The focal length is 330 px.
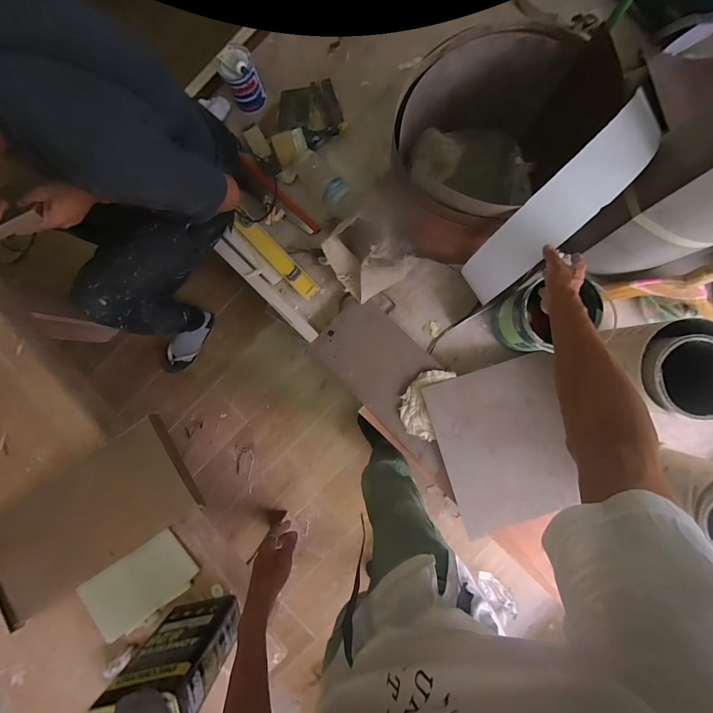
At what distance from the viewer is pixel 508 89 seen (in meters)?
0.847

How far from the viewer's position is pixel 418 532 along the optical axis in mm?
573

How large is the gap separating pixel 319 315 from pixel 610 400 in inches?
30.20

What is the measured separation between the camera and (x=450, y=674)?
0.830ft

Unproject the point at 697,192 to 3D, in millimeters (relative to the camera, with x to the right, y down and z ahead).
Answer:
(620, -299, 603)

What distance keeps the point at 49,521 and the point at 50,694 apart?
450mm

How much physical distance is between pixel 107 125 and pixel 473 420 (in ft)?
3.039

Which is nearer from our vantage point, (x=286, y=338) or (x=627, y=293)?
(x=627, y=293)

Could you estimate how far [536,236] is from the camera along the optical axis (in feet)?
2.067

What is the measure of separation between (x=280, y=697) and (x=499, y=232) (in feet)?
5.848

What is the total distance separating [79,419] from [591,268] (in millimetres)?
1379

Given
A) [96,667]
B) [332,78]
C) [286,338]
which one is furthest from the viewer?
[286,338]

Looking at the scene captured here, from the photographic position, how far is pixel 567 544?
242 millimetres

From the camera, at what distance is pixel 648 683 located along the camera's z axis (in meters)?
0.154

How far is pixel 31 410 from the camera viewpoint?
871 millimetres

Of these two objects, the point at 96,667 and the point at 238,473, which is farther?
the point at 238,473

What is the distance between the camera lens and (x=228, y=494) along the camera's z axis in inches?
53.78

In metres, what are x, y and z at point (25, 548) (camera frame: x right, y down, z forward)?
(-0.825, 0.477, 0.825)

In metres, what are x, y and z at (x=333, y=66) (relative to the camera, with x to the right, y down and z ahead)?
(-0.072, -0.915, 1.043)

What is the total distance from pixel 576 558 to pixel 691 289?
3.117ft

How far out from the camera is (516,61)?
0.805 metres

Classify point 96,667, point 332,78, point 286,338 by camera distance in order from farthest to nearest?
point 286,338
point 332,78
point 96,667
